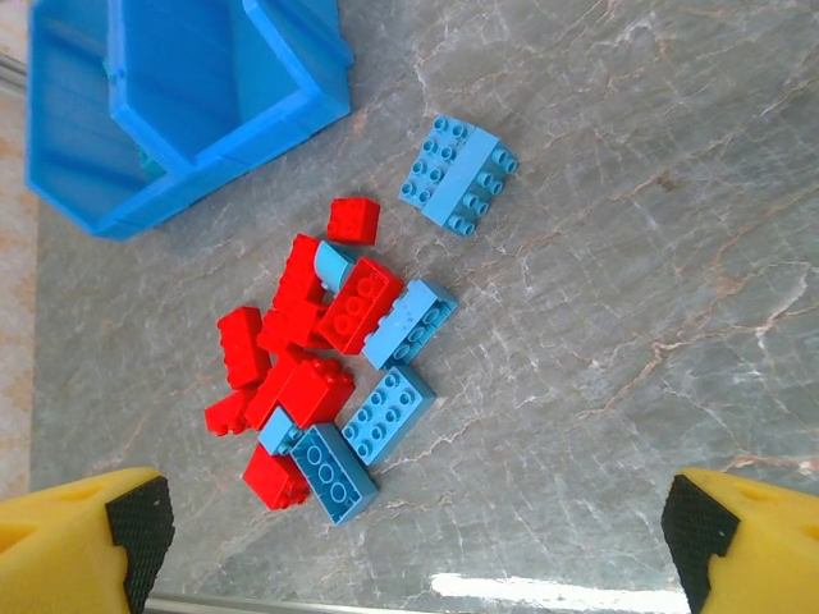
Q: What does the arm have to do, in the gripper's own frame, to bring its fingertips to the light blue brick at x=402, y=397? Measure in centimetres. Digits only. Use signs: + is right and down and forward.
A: (-0.8, 12.4, 19.6)
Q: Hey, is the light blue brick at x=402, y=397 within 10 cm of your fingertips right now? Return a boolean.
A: False
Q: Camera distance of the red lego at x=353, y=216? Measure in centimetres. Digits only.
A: 36.6
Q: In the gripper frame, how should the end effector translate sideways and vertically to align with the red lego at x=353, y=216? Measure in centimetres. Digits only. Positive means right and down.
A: (-4.5, 3.1)
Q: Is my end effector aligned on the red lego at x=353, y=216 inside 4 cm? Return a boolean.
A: False
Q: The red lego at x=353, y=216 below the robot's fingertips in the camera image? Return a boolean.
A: False
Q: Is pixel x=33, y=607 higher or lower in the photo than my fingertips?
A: Lower
